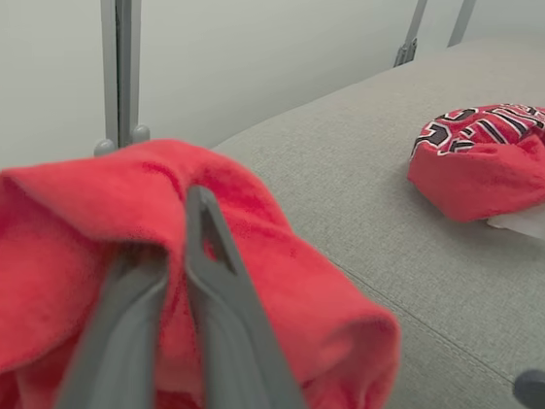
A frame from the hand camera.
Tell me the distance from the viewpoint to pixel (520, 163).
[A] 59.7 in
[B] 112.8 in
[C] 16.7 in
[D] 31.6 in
C
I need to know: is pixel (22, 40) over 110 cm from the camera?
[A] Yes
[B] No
B
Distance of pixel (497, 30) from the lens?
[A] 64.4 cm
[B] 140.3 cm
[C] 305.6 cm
B
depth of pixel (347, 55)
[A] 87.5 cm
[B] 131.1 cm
B
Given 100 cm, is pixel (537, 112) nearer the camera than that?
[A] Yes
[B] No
A
